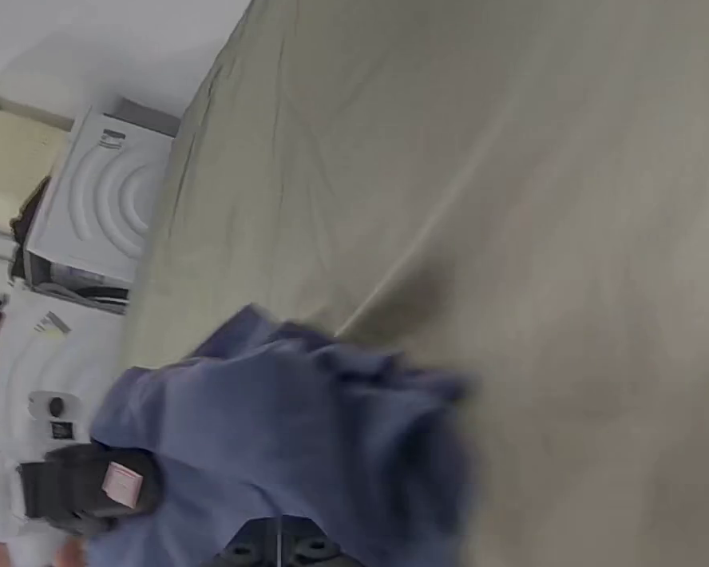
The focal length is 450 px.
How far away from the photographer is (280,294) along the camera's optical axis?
0.29 metres

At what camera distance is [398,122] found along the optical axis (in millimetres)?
222

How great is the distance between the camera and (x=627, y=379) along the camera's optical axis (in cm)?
10.2

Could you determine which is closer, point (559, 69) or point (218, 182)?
point (559, 69)

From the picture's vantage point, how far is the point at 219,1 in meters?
1.06

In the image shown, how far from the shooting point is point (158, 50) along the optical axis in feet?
3.99

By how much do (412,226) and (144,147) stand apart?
143.1 cm

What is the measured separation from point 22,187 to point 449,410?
65.85 inches

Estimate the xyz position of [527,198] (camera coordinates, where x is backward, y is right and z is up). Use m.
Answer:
(-0.143, 0.057, 0.028)

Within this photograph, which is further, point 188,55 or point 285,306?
point 188,55

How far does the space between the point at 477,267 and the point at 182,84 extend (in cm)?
149.7

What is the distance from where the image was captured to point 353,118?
266 millimetres

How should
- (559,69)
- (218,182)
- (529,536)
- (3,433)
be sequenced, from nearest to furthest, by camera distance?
(529,536) → (559,69) → (218,182) → (3,433)

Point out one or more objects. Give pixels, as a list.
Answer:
- shirt (296, 422)

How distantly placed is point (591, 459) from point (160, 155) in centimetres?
153.1

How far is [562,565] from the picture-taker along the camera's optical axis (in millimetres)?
97

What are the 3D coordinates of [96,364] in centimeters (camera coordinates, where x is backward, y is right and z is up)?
(-107.7, -69.8, -21.2)

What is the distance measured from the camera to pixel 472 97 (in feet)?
0.58
